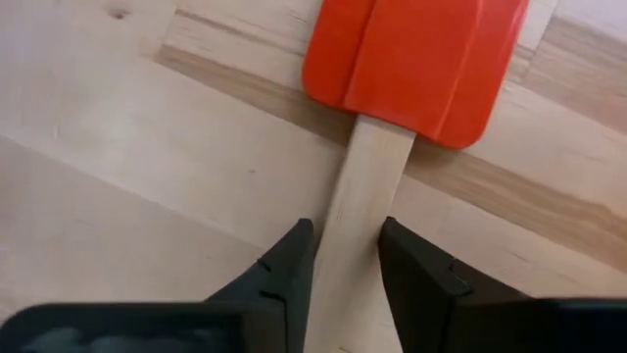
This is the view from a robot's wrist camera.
Input: What's the straight distance from the spot at 69,57 over to the red-headed spatula near 416,59? Roughly is fine.
Output: approx. 116 millimetres
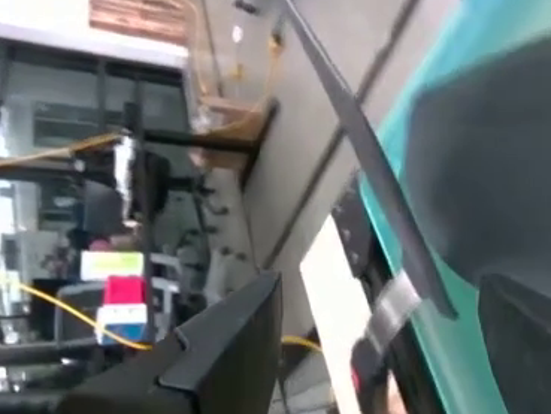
Input: What's the straight distance from the spot at 184,392 over to the spot at 69,365? Roughly is fine.
Output: approx. 3303 millimetres
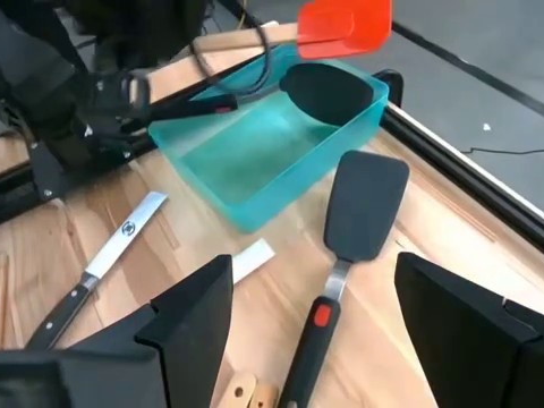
Input: What's the straight distance from the black spatula near 363,204 over to the green tray near 255,159? Roughly is fine.
Output: approx. 168 millimetres
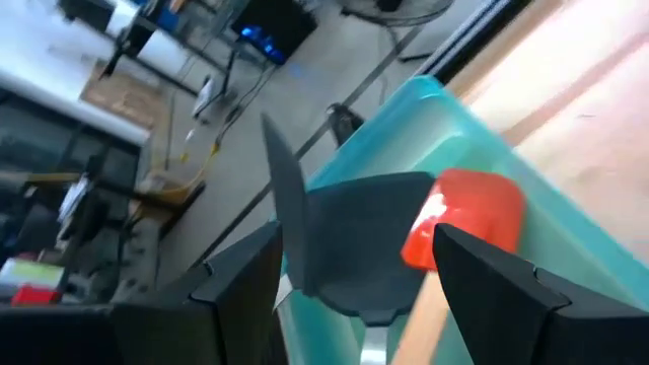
Input: What's the straight distance from the black spatula near 345,238 over to the spot at 230,290? Roughly is fine.
Output: approx. 202 millimetres
